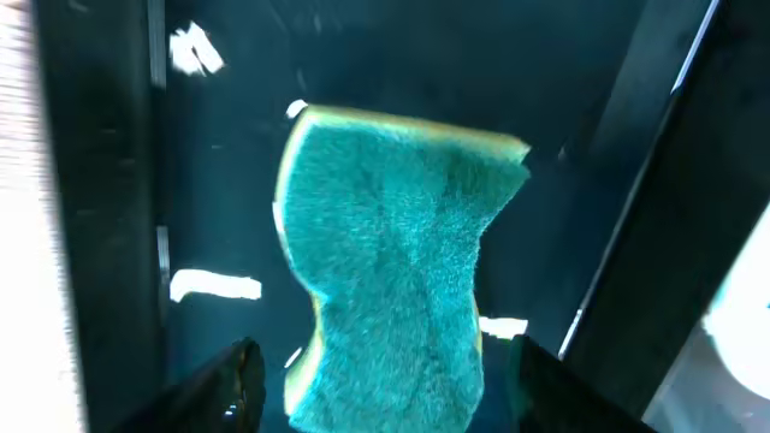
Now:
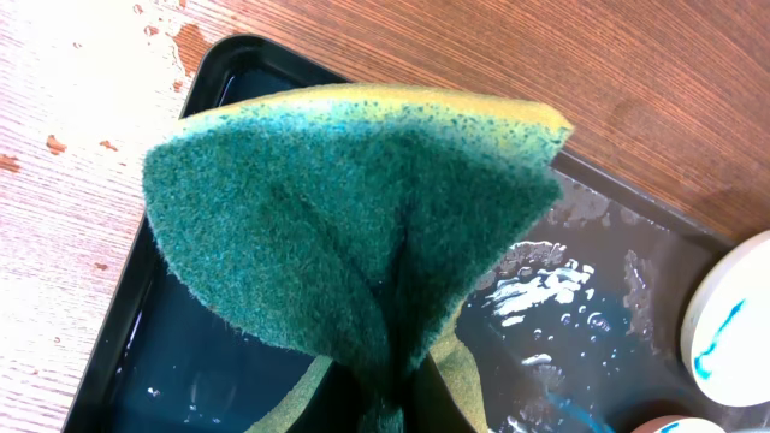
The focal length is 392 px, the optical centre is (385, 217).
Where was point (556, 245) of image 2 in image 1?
out of view
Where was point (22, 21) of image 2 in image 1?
out of view
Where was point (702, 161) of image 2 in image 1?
out of view
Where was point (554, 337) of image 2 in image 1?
out of view
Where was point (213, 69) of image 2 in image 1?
out of view
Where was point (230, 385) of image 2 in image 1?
hidden
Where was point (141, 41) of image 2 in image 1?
out of view
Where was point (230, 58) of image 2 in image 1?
out of view
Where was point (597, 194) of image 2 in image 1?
out of view
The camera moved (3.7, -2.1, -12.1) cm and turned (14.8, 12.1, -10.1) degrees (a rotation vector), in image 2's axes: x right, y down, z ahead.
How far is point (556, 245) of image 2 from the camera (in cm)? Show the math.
In image 1: out of view, so can't triangulate
Estimated depth ≈ 30.8 cm
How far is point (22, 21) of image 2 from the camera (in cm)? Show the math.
In image 1: out of view, so can't triangulate
Estimated depth ≈ 20.2 cm
